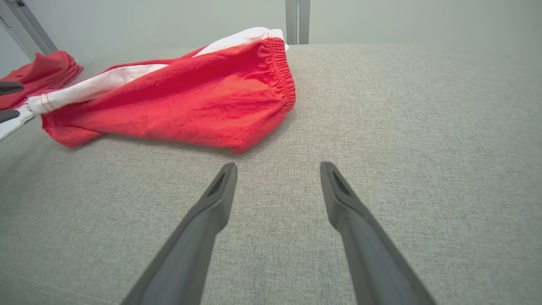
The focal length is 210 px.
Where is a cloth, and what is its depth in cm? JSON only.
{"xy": [211, 98], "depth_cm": 21.2}
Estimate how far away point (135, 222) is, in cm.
18.8
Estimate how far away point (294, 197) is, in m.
0.184
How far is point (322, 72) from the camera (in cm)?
31.5
